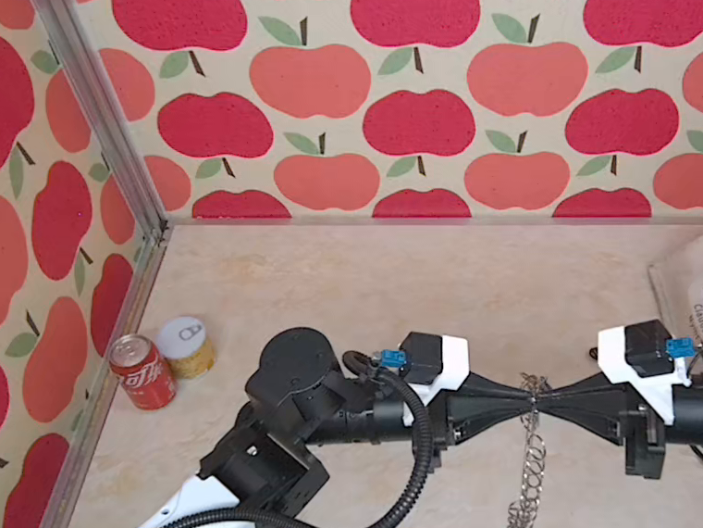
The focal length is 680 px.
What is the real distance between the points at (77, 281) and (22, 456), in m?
0.271
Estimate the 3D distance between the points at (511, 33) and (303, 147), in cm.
39.9
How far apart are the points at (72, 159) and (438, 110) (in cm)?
57.2
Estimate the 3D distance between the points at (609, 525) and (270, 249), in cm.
72.2
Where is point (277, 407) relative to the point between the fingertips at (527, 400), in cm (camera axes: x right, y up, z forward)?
-19.5, 1.1, -9.3
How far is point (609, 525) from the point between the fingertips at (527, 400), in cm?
40.0
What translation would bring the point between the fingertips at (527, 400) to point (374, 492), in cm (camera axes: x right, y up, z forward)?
-16.5, -17.8, 32.5
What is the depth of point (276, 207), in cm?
127.0
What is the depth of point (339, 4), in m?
0.980
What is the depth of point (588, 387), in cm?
54.9
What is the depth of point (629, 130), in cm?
114.1
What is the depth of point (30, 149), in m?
0.913
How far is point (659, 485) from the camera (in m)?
0.919
